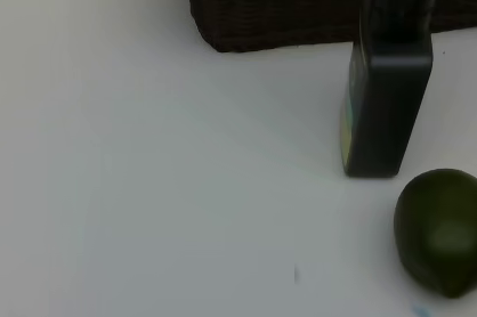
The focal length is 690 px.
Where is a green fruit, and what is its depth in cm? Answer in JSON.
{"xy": [450, 225], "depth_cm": 37.0}
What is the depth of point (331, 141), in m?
0.466
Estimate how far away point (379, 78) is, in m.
0.374
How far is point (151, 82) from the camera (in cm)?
50.3
